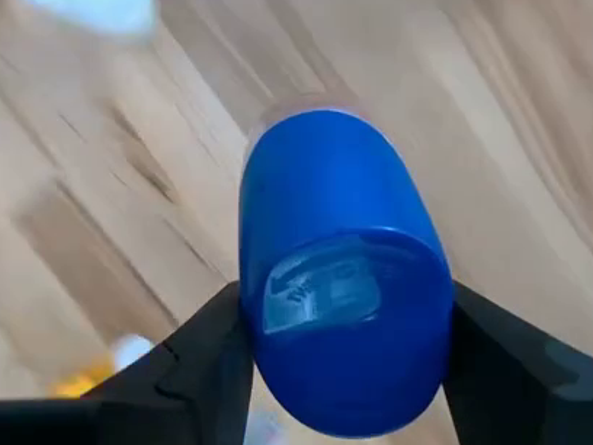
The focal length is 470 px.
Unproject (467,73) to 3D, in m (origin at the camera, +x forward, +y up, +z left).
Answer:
(0.212, 0.068, -0.077)

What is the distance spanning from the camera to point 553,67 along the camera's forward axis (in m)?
0.21

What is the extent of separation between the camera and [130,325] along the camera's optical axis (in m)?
0.26

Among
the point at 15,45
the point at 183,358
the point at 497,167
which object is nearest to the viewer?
the point at 183,358

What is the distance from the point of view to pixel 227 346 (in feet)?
0.25

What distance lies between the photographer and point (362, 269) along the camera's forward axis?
0.08 m

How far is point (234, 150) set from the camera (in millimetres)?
232

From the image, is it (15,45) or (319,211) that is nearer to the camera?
(319,211)

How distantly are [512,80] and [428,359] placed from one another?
6.58 inches

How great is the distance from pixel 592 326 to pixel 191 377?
0.742 ft

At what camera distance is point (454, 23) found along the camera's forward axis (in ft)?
0.69

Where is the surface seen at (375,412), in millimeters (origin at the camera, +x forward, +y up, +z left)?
(92, -37, -16)

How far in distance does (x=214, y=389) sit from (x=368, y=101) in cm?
17.7

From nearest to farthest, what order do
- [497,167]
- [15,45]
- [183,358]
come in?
[183,358] → [497,167] → [15,45]

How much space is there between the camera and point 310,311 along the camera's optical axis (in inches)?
3.37

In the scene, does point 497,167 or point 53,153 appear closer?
point 497,167

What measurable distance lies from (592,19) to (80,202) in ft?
0.85

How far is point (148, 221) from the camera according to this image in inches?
9.66

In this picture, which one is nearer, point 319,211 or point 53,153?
point 319,211

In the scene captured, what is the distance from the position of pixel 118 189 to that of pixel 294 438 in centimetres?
16.3

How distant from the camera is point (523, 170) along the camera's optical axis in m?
0.22

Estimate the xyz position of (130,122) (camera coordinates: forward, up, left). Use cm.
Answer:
(23.7, 5.0, 8.4)

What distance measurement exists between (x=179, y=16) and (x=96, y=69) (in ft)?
0.17
